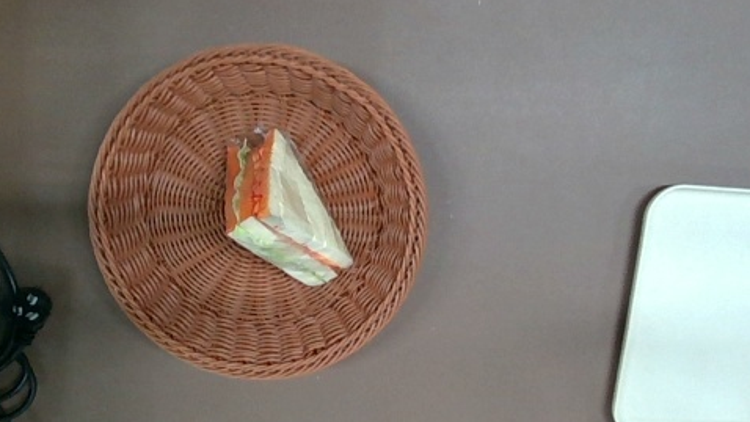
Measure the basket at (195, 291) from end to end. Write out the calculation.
Actual size: about 28.8 cm
Opposite edges: (90, 211), (425, 211)
Apparent size = 425 - 90 = 335 px
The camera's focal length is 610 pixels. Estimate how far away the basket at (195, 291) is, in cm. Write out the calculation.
Distance = focal length * actual size / apparent size = 610 * 28.8 / 335 = 52.4 cm
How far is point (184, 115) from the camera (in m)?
0.536
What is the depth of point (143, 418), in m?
0.615
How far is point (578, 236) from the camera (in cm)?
59.2
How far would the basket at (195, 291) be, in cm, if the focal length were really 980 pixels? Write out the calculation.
Distance = focal length * actual size / apparent size = 980 * 28.8 / 335 = 84.3 cm
